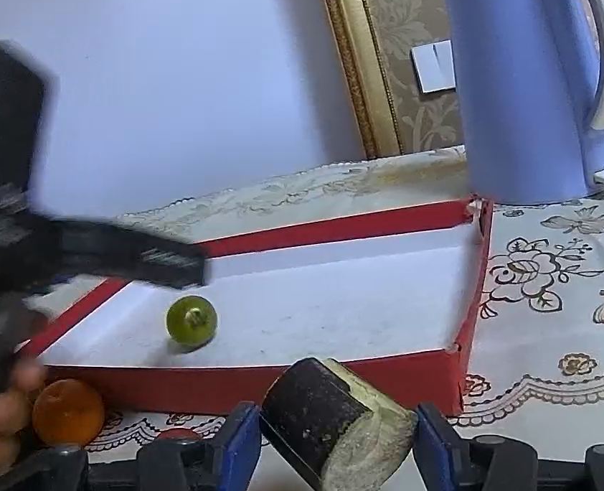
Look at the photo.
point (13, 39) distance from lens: 106cm
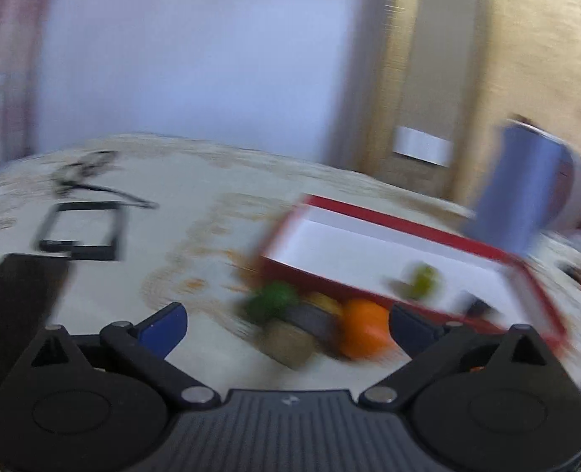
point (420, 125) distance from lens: 91cm
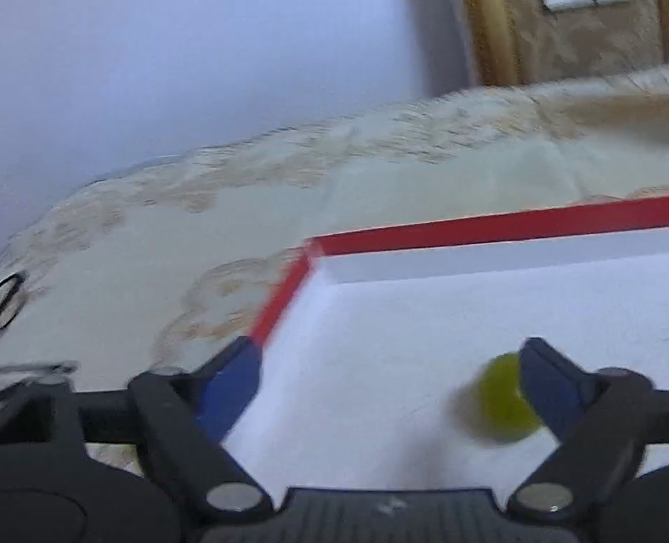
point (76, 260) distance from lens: 52cm
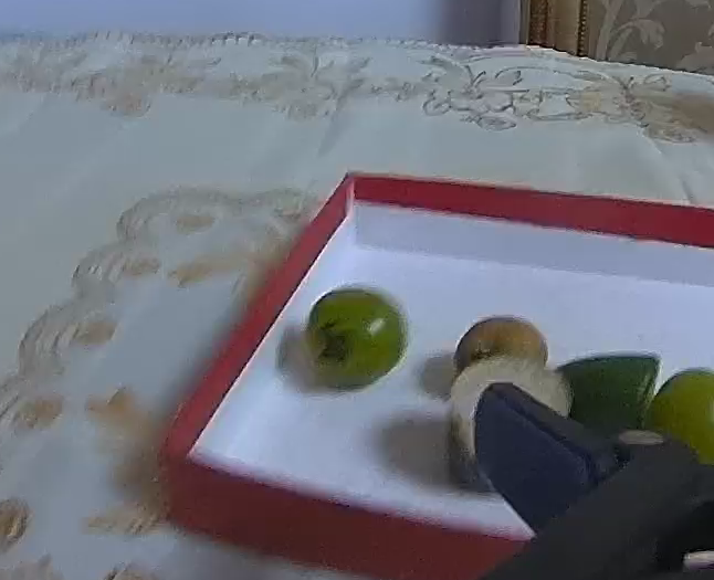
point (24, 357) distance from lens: 29cm
